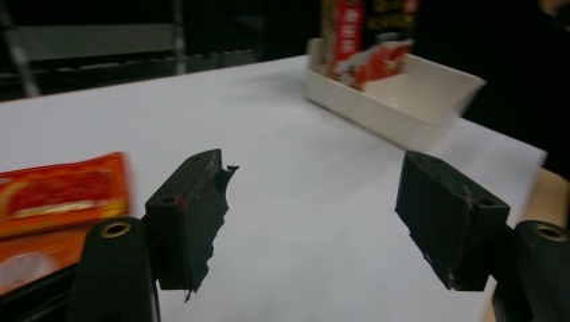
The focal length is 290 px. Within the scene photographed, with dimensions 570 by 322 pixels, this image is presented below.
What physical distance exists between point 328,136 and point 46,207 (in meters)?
0.310

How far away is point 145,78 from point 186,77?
164.2 cm

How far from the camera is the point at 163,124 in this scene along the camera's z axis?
359 mm

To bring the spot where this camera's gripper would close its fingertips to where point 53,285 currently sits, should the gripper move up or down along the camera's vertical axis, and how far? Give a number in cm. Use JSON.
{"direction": "down", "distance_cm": 1.9}

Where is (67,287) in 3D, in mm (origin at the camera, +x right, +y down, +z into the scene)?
(-46, 27, 61)

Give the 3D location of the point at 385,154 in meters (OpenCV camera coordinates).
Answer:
(0.133, -0.008, 0.383)

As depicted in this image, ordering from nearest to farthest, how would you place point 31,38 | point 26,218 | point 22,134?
point 26,218 < point 22,134 < point 31,38

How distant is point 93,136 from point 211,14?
7.447 ft

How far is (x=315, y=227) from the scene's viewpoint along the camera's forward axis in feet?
0.852

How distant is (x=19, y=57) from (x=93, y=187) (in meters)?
1.522

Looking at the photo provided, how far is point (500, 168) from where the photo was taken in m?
0.402

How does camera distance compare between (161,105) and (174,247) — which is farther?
(161,105)

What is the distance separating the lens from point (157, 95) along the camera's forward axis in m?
0.420

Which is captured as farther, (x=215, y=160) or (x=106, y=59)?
(x=106, y=59)

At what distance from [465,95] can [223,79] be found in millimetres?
370

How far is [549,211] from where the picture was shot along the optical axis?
1.151 feet

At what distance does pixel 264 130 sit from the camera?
0.386m

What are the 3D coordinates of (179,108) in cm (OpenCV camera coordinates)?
(-14.3, -7.3, 40.0)

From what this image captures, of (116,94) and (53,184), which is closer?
(53,184)

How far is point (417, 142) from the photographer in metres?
0.388

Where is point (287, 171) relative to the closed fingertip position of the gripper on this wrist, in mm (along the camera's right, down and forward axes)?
(-7, 5, 208)

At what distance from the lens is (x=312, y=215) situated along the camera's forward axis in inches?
10.66

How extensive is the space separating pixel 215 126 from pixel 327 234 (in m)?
0.204

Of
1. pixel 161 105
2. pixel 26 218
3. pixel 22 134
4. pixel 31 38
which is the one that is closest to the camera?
pixel 26 218

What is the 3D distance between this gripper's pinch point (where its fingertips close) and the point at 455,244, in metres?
0.053

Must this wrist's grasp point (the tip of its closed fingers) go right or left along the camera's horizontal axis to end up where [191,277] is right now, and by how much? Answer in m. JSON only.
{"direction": "left", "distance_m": 0.034}

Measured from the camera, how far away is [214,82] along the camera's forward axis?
49.3cm
